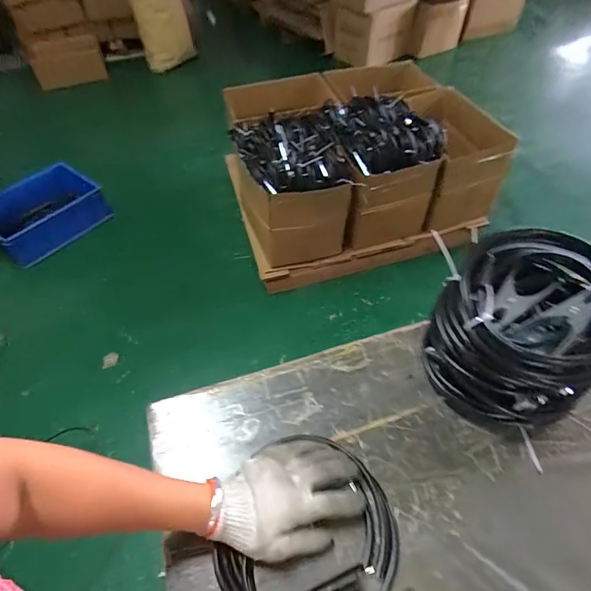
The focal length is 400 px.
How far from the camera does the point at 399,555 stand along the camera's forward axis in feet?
1.436

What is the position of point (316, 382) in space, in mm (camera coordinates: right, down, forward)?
(30, 125, 571)

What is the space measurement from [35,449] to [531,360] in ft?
1.595

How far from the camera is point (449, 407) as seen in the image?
0.542 meters

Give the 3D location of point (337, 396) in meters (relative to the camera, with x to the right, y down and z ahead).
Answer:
(0.060, 0.142, 0.560)

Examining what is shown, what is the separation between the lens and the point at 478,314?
0.434 meters

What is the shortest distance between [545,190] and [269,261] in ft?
4.410

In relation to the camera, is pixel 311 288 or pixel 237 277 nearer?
pixel 311 288

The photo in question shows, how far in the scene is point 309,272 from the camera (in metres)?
1.591

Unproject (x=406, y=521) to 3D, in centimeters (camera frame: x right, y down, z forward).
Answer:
(12.9, 26.2, 46.0)

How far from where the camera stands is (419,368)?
581 millimetres

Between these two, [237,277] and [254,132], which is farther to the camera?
[237,277]

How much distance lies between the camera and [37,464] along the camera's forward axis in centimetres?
32.4

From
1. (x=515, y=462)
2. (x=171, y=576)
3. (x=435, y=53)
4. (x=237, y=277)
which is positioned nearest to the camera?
(x=171, y=576)

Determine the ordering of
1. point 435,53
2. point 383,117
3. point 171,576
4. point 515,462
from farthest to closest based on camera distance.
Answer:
point 435,53
point 383,117
point 515,462
point 171,576

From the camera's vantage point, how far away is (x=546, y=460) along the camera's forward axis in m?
0.502

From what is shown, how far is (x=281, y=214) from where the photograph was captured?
52.80 inches

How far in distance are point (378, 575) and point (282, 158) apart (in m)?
1.118

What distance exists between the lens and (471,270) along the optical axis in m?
0.485

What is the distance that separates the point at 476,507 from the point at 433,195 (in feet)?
3.776

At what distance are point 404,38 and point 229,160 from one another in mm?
1089

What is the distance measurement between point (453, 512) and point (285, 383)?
259mm

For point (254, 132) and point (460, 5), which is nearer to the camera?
point (254, 132)
